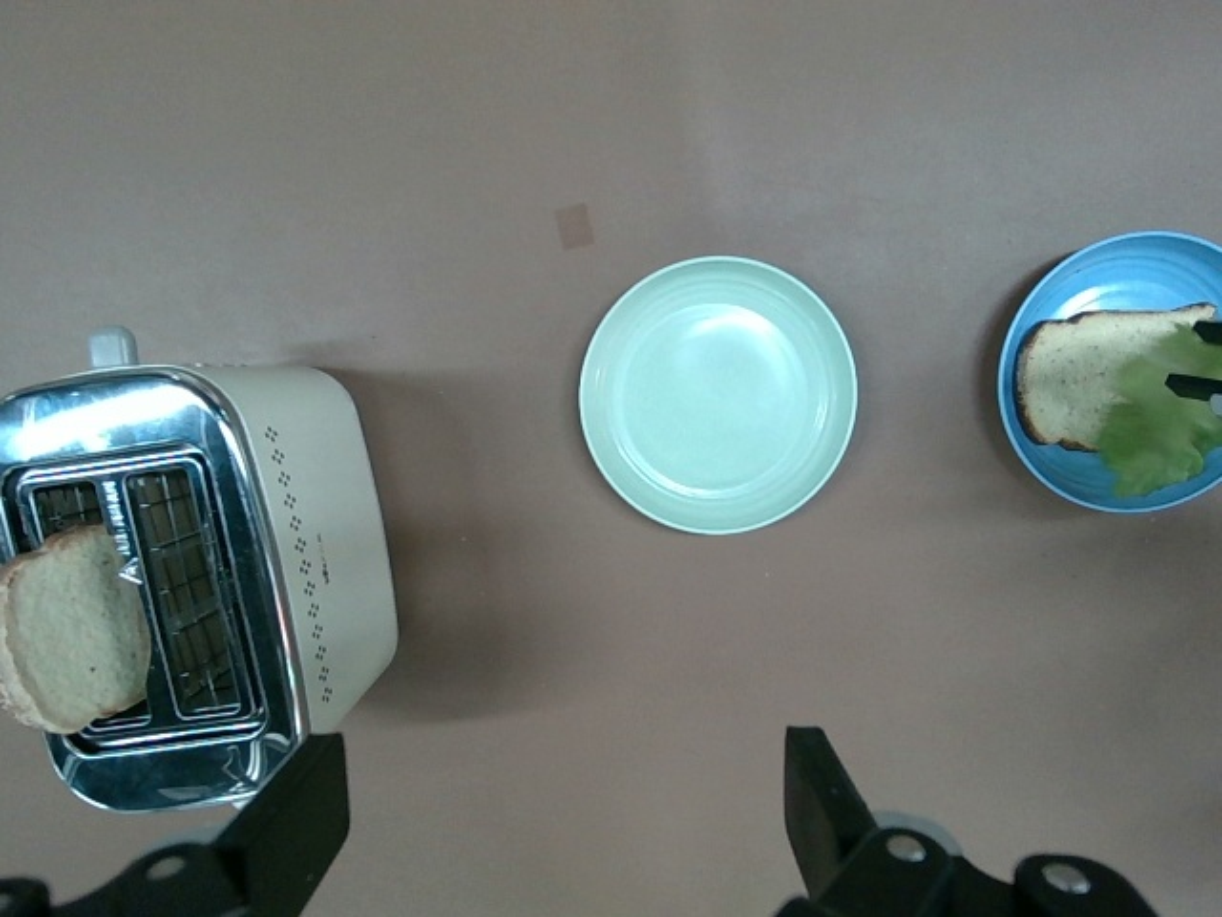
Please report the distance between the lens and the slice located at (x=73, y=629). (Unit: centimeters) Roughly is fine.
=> It's 39 cm away.
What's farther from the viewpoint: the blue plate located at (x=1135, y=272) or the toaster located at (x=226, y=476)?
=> Looks like the blue plate.
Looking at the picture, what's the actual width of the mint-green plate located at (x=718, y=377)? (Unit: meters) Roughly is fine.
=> 0.20 m or so.
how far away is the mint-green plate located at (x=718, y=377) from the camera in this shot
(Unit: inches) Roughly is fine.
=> I'd estimate 21 in.
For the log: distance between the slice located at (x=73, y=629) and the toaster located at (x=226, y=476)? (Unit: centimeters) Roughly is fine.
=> Roughly 11 cm.
